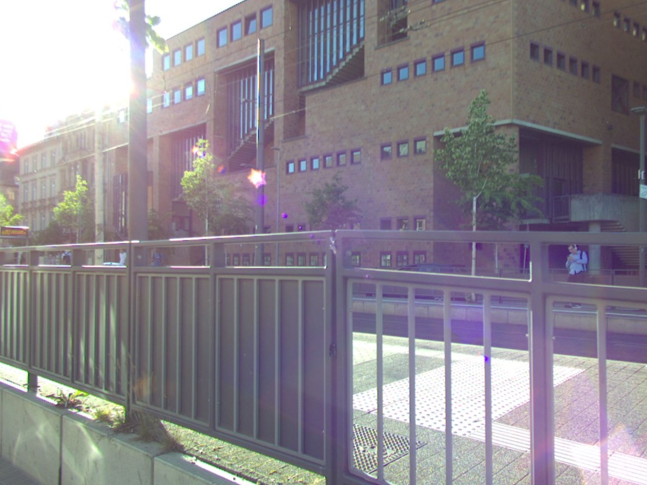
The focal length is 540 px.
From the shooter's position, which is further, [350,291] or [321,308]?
[350,291]

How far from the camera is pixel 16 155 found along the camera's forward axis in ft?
31.1

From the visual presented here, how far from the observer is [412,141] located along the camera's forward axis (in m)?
31.4

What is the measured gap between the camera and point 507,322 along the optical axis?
457 inches

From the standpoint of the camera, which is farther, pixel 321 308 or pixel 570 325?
pixel 321 308

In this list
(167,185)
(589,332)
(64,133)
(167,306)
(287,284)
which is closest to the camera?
(589,332)

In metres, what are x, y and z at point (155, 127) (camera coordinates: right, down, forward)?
(-1.02, -0.68, 3.33)

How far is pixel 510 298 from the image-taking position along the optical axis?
1465cm

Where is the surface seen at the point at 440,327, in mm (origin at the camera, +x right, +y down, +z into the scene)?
(2593, 1817, 11863)

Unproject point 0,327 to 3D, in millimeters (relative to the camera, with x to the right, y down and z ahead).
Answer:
(-2489, 638, 4245)

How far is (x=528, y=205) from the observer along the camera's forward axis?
75.6ft

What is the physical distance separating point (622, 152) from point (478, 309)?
27.8 meters

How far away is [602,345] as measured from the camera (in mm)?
8700

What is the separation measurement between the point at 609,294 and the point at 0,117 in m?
13.3

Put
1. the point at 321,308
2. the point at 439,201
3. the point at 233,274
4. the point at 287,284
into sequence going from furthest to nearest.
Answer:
the point at 439,201 > the point at 287,284 > the point at 321,308 > the point at 233,274

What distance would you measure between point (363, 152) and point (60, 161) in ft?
153

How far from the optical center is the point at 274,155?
129ft

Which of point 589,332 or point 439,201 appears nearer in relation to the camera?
point 589,332

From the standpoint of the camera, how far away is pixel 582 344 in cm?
894

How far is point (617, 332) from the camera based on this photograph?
10137mm

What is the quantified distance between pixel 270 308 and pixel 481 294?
633 centimetres

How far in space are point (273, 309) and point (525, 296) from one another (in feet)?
23.6

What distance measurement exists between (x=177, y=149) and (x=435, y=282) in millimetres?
39876
